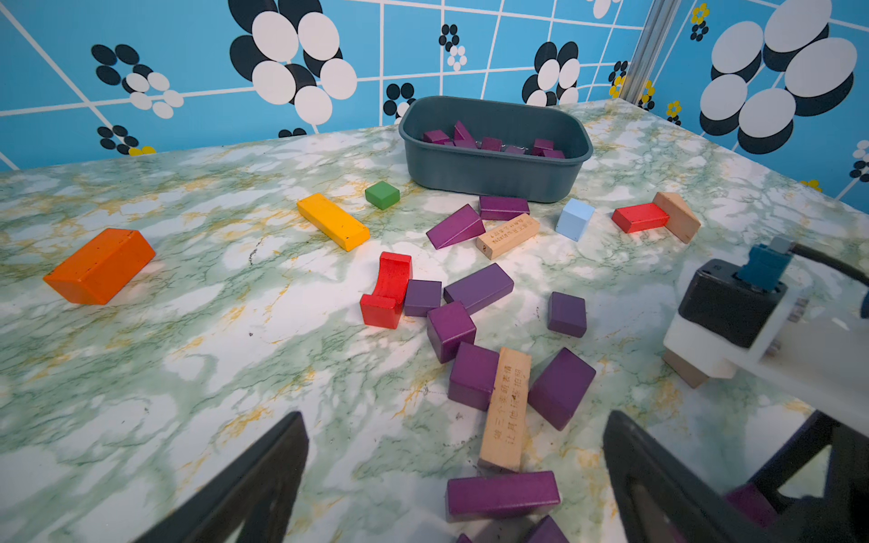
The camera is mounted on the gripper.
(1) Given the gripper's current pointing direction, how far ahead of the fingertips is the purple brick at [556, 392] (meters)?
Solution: Approx. 0.084 meters.
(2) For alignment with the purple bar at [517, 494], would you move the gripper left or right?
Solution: Right, no doubt.
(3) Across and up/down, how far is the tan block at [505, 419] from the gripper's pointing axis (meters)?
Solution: The alignment correction needed for the tan block at [505, 419] in the gripper frame is 0.037 meters right and 0.094 meters down.
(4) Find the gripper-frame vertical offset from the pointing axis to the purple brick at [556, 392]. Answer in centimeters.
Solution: The TCP, moving up or down in the gripper's own frame to center on the purple brick at [556, 392], needs to go 8.6 centimeters down.
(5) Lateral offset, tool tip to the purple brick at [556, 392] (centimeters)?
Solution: Roughly 7.4 centimeters right for the purple brick at [556, 392].
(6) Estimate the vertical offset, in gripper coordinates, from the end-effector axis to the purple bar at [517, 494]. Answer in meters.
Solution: For the arm to point straight at the purple bar at [517, 494], its up/down shift in the end effector's frame is 0.092 meters down.
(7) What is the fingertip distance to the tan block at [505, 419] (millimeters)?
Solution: The fingertips are 124 millimeters from the tan block at [505, 419].
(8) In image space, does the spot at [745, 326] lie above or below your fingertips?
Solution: The spot at [745, 326] appears above the fingertips in the image.
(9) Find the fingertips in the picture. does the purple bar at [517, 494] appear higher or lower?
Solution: In the picture, the purple bar at [517, 494] appears lower than the fingertips.
